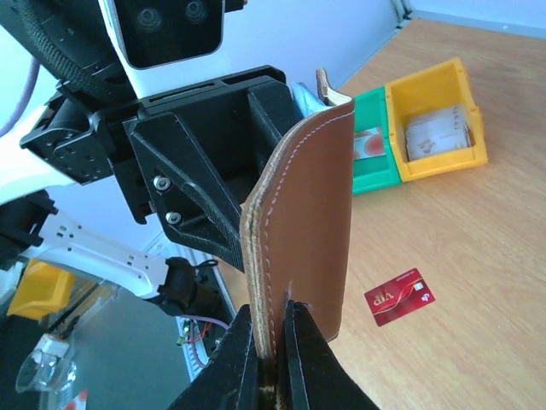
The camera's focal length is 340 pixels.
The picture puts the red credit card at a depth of 46.7 cm.
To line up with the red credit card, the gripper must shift right.
